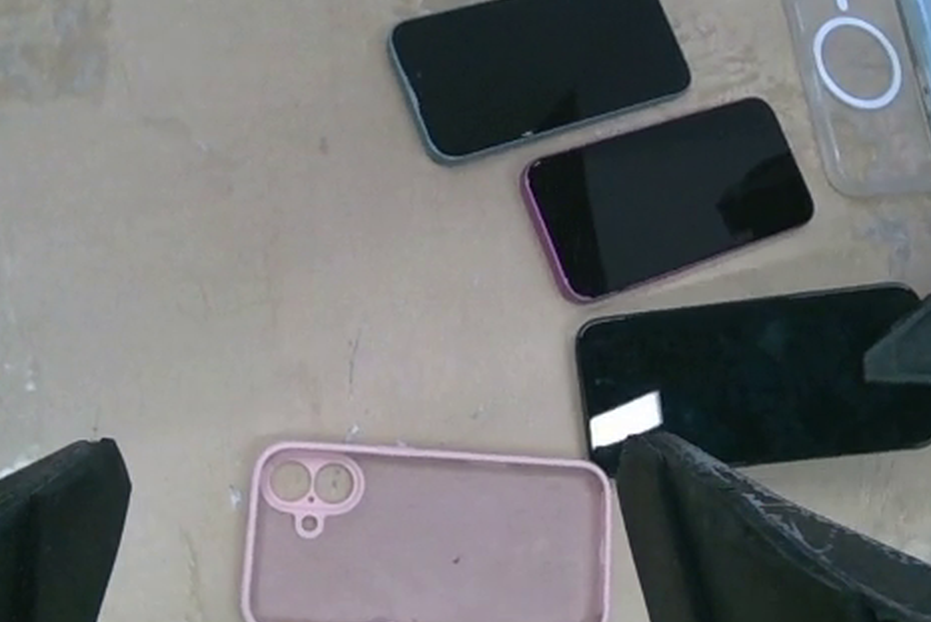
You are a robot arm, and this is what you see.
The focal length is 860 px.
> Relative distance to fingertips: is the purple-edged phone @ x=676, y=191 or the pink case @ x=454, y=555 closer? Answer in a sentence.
If you compare the purple-edged phone @ x=676, y=191 and the pink case @ x=454, y=555, the one nearest the gripper jaws is the pink case.
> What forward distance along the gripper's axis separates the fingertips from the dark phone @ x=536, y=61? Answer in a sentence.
The axial distance from the jaws to the dark phone @ x=536, y=61 is 27.8 centimeters.
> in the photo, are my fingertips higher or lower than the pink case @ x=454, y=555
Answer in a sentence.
The fingertips are higher in the photo.
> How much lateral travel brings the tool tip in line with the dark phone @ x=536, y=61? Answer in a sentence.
To be in line with the dark phone @ x=536, y=61, the fingertips should slide 6.2 centimeters to the right.
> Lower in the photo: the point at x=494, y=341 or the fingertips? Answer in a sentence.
In the photo, the fingertips appear lower than the point at x=494, y=341.
